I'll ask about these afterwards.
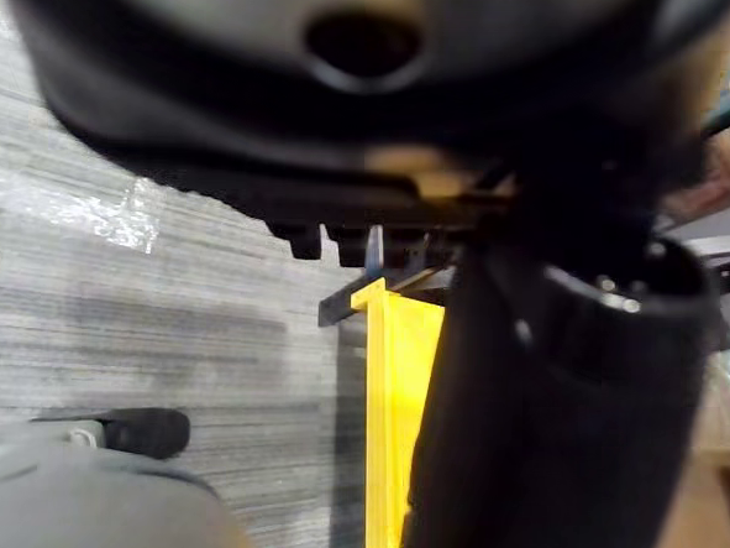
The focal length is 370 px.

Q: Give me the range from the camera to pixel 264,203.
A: Roughly 2.5 inches.
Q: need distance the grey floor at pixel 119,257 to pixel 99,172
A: Roughly 5.7 inches.
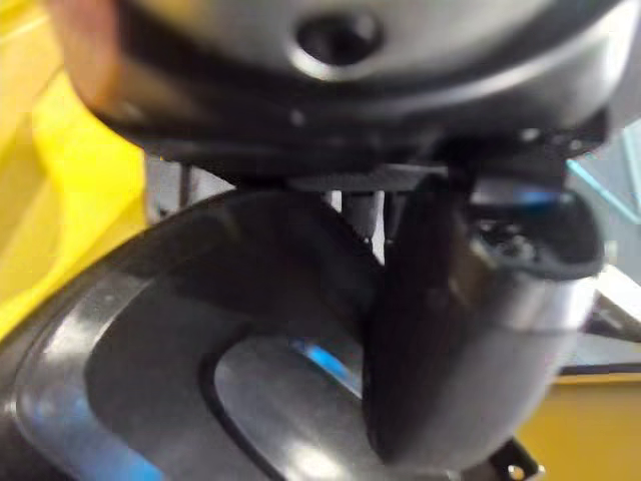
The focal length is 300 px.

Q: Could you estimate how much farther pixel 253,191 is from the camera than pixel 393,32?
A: Roughly 1.5 inches.
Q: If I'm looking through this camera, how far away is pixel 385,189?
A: Roughly 2.7 inches.
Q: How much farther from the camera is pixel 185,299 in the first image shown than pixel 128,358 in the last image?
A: 20.9 inches.
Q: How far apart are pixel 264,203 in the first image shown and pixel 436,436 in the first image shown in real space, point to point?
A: Roughly 1.9 inches.
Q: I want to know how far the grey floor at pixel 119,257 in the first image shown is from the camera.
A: Roughly 23.0 inches.
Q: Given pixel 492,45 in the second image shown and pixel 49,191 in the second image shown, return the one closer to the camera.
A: Pixel 492,45 in the second image shown.
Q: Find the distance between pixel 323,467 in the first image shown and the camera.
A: Roughly 24.9 inches.
